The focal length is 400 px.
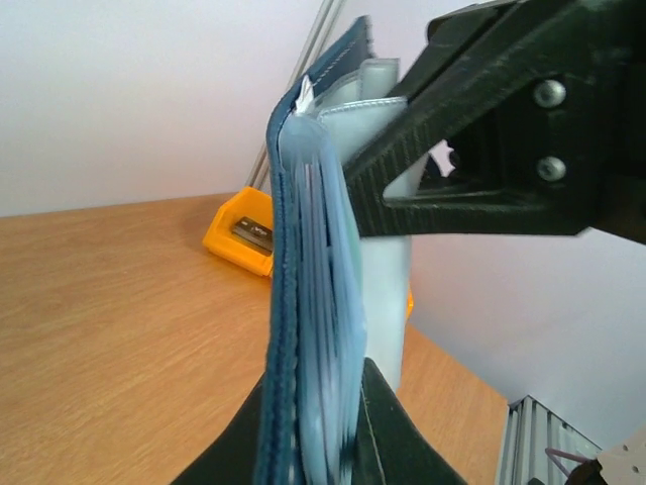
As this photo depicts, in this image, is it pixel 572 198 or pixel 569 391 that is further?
pixel 569 391

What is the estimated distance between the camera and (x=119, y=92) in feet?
1.816

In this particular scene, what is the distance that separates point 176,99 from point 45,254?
1.001ft

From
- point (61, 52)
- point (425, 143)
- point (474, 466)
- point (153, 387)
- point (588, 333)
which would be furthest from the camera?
point (588, 333)

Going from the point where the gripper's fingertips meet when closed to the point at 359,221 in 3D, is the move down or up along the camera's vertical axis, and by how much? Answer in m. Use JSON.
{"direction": "up", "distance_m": 0.038}

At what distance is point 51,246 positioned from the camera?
517 millimetres

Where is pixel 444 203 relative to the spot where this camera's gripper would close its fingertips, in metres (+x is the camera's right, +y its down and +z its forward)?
(0.033, -0.044, 0.011)

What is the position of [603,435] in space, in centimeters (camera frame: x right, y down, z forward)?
(50.4, 34.9, 69.7)

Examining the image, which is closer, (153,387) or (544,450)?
(153,387)

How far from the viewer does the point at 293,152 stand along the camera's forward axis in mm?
93

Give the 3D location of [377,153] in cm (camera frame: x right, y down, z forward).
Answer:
(1.4, -2.2, 9.9)

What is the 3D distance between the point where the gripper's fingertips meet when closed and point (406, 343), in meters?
0.650

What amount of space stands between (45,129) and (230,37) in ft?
1.041

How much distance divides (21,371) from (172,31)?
469 millimetres

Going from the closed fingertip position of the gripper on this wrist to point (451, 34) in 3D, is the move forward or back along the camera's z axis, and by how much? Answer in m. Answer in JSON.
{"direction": "forward", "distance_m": 0.024}

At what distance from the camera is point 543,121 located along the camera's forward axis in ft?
0.328

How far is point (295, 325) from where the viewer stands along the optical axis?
76mm

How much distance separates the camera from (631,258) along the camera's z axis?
24.82 inches

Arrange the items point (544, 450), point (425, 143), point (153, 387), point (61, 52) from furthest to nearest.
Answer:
point (544, 450), point (61, 52), point (153, 387), point (425, 143)

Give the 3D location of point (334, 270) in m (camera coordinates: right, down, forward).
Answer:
(0.003, 0.006, 0.080)

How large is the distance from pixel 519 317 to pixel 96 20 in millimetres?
801

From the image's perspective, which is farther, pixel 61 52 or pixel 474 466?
pixel 474 466

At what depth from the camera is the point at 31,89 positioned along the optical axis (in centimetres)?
46.5

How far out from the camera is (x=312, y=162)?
3.54 inches

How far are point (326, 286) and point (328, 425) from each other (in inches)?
1.00

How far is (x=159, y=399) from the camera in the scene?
40.9 centimetres

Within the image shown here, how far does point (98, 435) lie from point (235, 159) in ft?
1.998
